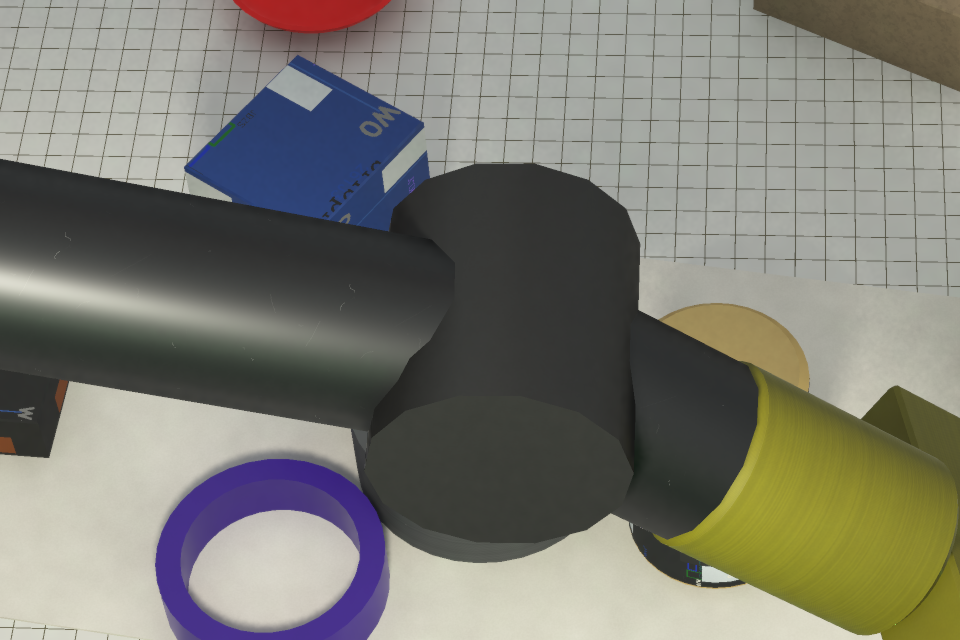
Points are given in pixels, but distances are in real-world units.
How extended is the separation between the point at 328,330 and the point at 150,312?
0.049 m

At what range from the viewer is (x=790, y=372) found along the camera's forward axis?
1146mm

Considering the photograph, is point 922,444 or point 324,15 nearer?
point 922,444

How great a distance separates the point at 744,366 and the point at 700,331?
12.24 inches

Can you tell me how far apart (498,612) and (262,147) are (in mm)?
220

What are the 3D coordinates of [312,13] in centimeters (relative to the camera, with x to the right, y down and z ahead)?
(-8.3, -15.2, 142.4)

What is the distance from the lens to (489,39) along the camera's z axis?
141.3 cm

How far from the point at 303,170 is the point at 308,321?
1.345ft

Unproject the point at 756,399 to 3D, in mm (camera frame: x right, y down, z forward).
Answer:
(81, 23, 838)

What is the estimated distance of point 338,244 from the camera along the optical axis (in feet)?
2.615

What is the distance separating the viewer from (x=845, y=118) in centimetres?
136.9

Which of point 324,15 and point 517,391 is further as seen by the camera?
point 324,15

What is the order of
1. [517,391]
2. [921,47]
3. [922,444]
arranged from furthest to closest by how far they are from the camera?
[921,47] → [922,444] → [517,391]

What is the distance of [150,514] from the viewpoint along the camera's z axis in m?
1.255

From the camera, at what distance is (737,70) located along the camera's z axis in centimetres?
139.1

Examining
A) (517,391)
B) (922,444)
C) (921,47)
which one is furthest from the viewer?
(921,47)

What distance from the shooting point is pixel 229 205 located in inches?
31.47

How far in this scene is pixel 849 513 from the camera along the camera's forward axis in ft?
2.772

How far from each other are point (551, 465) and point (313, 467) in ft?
1.461

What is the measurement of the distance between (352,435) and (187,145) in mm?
221

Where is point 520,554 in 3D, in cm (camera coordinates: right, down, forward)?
(1.7, 10.0, 122.8)

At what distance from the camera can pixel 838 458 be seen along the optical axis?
845 millimetres
